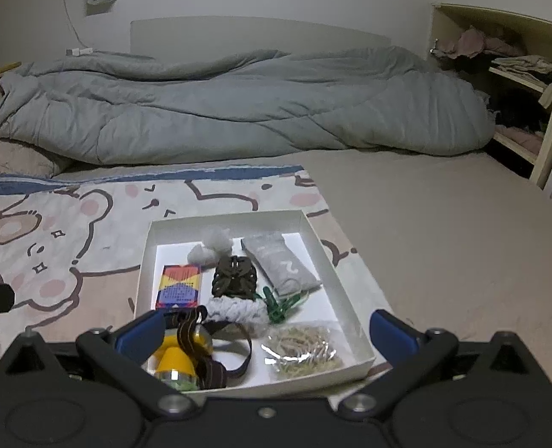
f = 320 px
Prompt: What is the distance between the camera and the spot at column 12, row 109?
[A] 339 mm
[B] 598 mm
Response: [B] 598 mm

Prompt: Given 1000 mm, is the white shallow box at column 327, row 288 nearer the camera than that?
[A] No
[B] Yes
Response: [B] Yes

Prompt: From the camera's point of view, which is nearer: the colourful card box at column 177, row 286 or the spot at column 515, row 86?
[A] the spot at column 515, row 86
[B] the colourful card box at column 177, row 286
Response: [B] the colourful card box at column 177, row 286

